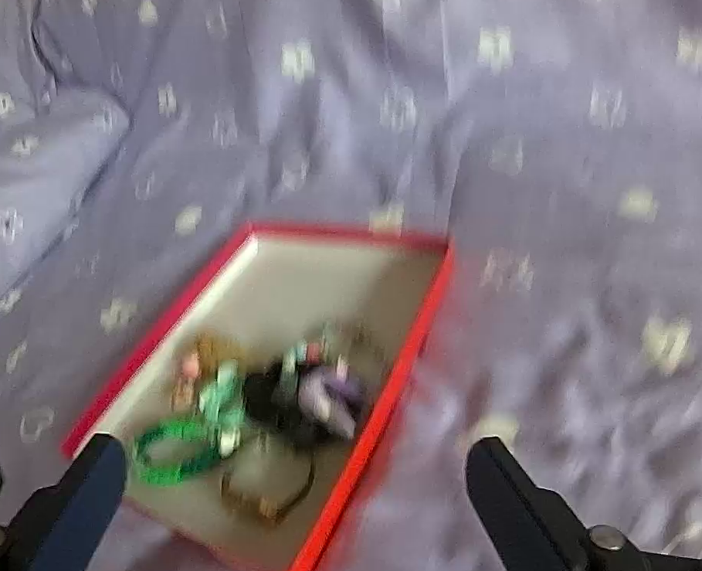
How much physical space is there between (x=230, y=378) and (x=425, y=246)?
0.193 meters

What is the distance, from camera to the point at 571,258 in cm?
35.4

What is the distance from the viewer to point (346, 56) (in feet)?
1.739

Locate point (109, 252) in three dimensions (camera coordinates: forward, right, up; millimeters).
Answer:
(544, -302, 45)

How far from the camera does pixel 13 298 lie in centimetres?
52.8

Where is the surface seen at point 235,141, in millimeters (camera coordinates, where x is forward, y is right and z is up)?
(599, -150, 192)

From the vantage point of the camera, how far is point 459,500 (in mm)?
228

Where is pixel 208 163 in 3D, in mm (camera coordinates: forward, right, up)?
(601, -186, 165)

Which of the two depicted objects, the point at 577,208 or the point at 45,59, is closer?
the point at 577,208

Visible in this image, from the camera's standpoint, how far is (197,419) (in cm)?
31.8

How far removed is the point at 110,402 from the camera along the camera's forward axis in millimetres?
333

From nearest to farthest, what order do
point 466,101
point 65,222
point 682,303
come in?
point 682,303 < point 466,101 < point 65,222

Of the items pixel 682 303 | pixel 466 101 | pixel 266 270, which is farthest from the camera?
pixel 466 101

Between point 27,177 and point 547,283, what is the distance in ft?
2.182

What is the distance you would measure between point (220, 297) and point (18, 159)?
43.1cm

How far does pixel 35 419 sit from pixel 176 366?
14.7 centimetres

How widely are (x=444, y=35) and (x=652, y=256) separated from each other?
32.9 cm

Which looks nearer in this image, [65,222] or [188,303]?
[188,303]

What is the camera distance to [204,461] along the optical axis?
28.6 cm

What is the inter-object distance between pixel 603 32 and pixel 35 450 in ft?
2.330

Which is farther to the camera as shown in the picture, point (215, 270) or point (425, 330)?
point (215, 270)

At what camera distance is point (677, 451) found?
0.213 metres

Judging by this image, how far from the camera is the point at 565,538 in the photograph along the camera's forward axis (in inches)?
2.78
